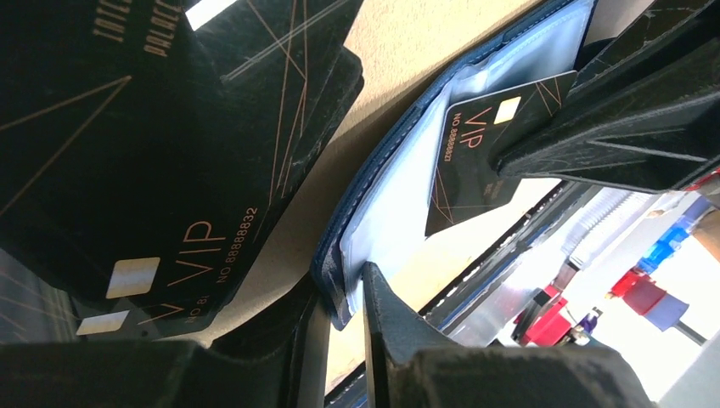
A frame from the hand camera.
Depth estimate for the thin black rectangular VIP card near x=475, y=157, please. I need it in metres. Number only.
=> 0.150
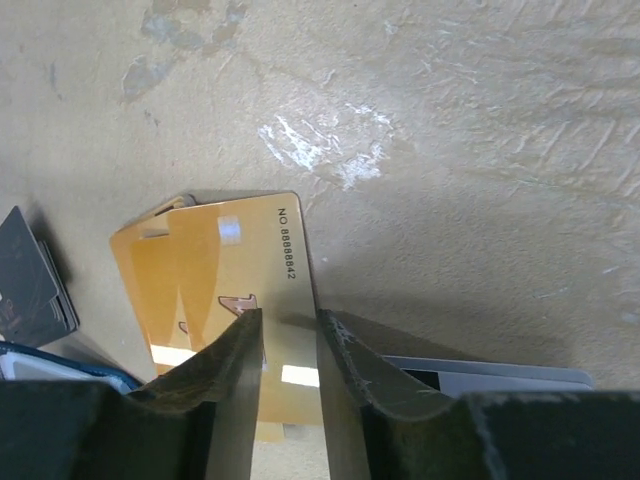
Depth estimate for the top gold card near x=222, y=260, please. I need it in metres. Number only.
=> 0.162
